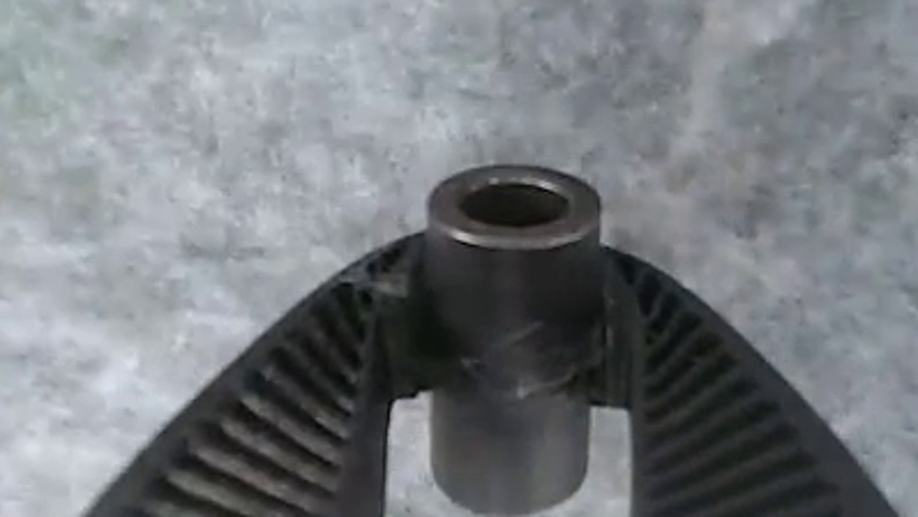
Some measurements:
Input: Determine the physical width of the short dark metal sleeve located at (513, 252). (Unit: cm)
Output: I'd say 1.7 cm.
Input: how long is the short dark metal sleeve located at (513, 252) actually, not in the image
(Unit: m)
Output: Around 0.039 m long.
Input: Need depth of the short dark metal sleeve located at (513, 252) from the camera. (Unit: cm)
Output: Looks like 10.7 cm.
